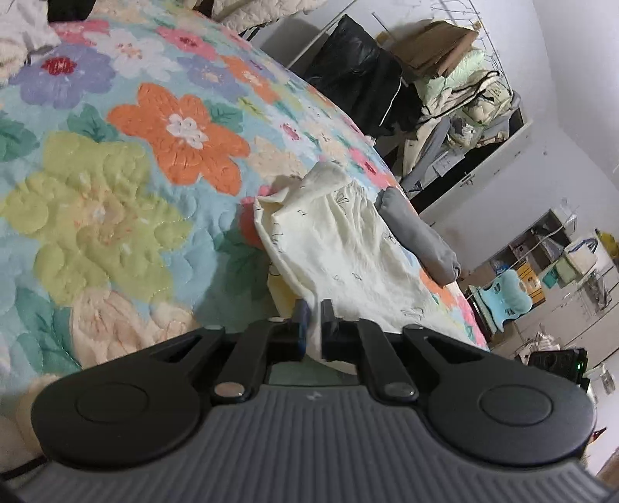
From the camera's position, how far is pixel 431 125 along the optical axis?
1.682 m

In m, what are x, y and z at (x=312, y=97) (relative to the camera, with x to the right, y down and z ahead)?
(-0.002, -0.482, 0.888)

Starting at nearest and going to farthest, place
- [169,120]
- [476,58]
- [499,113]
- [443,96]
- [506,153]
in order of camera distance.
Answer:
[169,120]
[476,58]
[443,96]
[499,113]
[506,153]

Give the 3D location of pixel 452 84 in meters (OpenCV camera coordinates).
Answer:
(0.850, -0.955, 1.419)

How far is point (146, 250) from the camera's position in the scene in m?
0.168

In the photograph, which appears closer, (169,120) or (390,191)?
(169,120)

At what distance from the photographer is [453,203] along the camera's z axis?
3033 mm

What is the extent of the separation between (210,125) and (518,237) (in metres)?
3.316

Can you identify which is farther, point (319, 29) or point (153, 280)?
point (319, 29)

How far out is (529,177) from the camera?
8.643 ft

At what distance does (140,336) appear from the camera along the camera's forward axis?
13.4 cm

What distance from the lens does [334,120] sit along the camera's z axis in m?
0.873

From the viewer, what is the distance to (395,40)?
1.516 metres

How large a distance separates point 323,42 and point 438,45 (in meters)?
0.657

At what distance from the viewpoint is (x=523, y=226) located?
2.578 m

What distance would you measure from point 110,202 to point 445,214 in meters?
3.580

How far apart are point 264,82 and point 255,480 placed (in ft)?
2.366

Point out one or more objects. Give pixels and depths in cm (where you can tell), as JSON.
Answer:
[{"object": "folded grey garment", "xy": [420, 236], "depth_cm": 60.5}, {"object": "floral quilt", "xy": [116, 186], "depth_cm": 17.0}, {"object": "cream garment", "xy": [344, 247]}]
